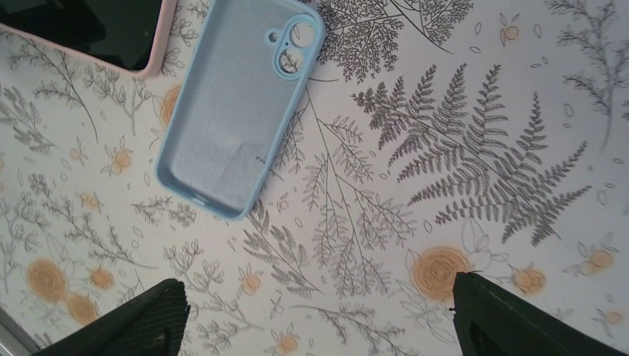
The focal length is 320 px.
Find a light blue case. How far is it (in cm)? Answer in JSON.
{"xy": [245, 77], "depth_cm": 21.8}
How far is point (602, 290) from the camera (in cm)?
20.7
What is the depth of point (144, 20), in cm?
21.0
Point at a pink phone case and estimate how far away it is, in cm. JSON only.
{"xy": [162, 37], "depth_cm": 21.4}
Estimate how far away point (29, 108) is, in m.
0.248
